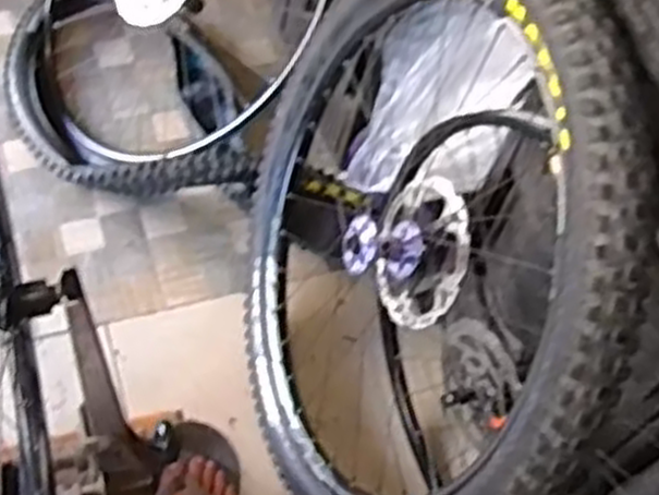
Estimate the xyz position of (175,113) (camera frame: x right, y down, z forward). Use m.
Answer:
(-0.276, -0.233, 1.479)

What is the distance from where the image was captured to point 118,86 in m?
1.51

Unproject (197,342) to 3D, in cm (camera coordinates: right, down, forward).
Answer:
(-20.7, 14.5, 128.7)

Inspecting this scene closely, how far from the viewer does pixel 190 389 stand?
1.25m

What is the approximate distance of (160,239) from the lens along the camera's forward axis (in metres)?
1.37

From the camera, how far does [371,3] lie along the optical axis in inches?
41.77

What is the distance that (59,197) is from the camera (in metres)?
1.37

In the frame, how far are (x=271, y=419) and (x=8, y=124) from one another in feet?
2.32

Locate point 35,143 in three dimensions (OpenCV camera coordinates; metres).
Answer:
(-0.508, -0.178, 1.409)

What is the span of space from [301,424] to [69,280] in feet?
1.68

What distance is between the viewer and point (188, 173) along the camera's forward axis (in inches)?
51.83

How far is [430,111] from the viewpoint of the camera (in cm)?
112.7

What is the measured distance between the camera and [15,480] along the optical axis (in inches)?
39.06

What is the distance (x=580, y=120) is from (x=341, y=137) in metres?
0.76

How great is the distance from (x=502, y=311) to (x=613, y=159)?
1.451 ft

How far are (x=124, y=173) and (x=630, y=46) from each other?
2.561 ft

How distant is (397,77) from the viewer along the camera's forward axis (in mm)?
1127

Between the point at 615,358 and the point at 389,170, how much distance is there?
0.52 metres
